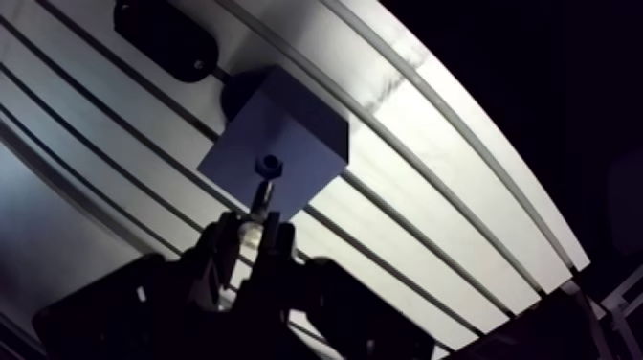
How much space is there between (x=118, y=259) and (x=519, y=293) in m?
0.486

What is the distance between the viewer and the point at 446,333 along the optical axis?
427 millimetres

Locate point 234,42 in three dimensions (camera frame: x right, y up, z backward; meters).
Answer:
(-0.064, 0.114, -0.263)

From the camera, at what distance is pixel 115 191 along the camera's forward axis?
0.349 m

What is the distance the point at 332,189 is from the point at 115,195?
23.3cm

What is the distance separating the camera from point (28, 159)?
329 millimetres

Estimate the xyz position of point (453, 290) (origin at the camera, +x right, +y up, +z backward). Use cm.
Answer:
(15.2, -11.3, -38.3)

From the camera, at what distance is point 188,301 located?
0.330 feet

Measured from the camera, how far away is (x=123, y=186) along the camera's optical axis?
1.132 feet

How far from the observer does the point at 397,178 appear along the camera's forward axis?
314mm

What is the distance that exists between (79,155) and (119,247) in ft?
0.386

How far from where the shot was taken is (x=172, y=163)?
32.9 cm

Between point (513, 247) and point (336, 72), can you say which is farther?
point (513, 247)

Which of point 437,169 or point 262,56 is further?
point 437,169

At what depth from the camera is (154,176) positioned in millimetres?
335

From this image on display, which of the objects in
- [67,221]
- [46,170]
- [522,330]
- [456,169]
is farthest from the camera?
[522,330]

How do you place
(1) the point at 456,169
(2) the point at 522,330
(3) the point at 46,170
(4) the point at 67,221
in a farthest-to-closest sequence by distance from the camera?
(2) the point at 522,330 → (4) the point at 67,221 → (3) the point at 46,170 → (1) the point at 456,169

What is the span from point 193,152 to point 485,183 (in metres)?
0.266

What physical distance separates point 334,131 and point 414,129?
77 mm

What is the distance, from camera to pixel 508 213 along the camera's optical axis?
323 millimetres

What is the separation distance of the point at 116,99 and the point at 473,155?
0.323 m

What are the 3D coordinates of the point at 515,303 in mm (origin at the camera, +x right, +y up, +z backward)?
(243, -139, -389)
